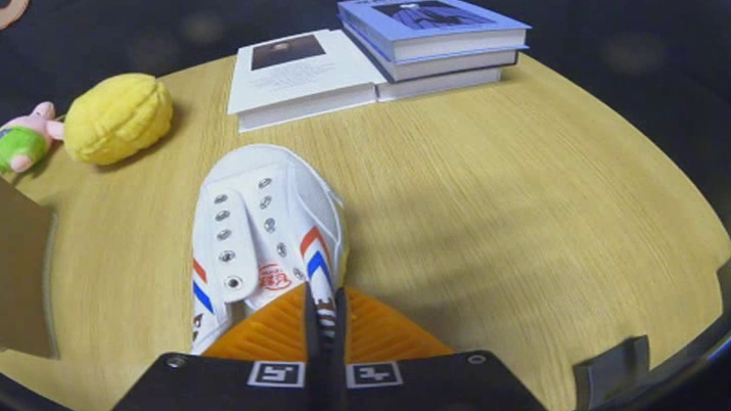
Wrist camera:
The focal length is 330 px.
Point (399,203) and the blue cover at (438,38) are 17 cm apart.
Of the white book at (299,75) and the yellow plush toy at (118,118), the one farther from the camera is the white book.
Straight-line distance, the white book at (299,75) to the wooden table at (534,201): 28 cm.
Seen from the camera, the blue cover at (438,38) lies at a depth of 28 cm.
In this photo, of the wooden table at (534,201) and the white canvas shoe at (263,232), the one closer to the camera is the white canvas shoe.
